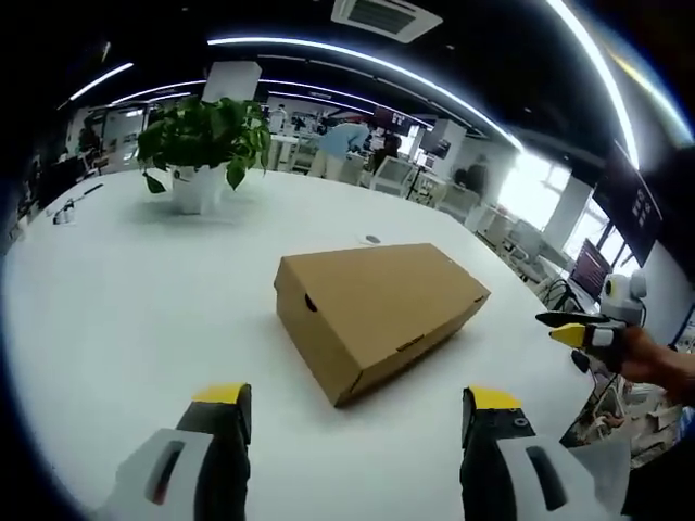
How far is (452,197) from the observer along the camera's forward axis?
2.388m

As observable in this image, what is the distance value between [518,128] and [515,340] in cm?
494.8

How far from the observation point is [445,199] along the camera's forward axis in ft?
7.968

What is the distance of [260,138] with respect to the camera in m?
0.434

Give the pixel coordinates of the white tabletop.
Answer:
(108, 294)

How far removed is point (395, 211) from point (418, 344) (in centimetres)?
75.1

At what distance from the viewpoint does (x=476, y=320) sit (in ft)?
1.423

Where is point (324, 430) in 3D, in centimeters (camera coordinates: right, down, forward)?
(-3.4, 14.8, 19.4)

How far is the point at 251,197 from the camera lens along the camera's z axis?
59.4 centimetres

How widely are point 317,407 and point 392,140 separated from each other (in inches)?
110.33

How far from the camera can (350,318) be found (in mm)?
203

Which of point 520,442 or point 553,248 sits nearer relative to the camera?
point 520,442

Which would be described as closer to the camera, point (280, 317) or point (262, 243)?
point (280, 317)

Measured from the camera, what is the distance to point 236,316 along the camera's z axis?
0.888 feet

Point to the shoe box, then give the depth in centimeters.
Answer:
[380,312], 22.3 centimeters

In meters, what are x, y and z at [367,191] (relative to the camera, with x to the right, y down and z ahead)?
(0.045, -0.424, 1.008)

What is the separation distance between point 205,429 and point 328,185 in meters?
0.978

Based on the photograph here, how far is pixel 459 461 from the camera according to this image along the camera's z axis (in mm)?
188
